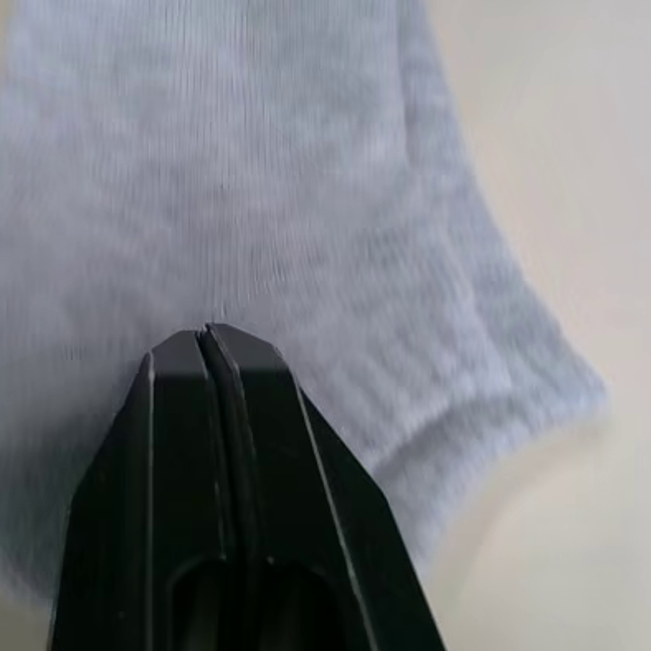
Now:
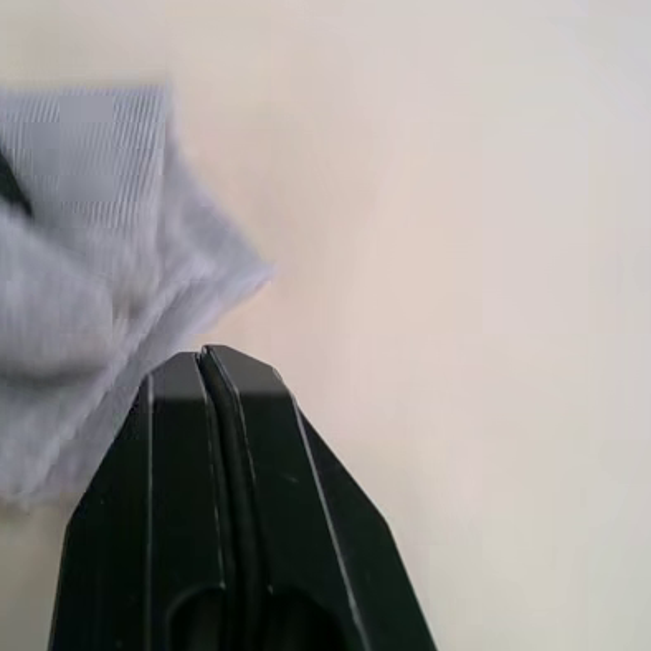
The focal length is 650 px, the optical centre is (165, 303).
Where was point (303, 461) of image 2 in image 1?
on the gripper
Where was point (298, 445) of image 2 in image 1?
on the gripper
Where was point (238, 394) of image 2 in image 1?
on the gripper
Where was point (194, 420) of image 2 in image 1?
on the gripper
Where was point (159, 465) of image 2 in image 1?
on the gripper
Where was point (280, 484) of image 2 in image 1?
on the gripper
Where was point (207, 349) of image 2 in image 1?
on the gripper
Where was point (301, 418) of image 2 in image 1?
on the gripper
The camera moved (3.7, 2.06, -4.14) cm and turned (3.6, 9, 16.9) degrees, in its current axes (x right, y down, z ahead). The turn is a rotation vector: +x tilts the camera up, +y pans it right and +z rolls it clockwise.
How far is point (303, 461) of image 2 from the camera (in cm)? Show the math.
Match in image 1: it moves with the camera, so can't triangulate
Estimated depth ≈ 6.6 cm
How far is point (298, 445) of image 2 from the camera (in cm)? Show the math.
Match in image 1: it moves with the camera, so can't triangulate
Estimated depth ≈ 6.8 cm
